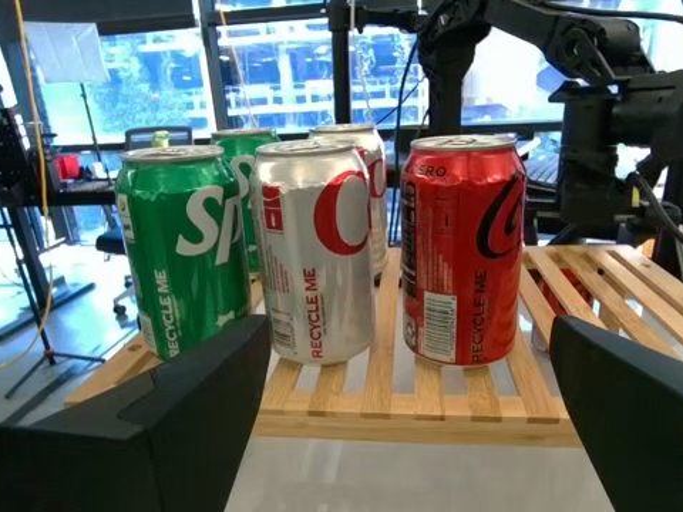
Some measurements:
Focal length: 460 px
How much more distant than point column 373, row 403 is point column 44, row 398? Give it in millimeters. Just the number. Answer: 1821
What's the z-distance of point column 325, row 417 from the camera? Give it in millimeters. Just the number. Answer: 235
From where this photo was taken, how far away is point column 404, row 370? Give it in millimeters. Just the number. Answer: 276
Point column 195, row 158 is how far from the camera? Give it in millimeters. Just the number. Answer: 241
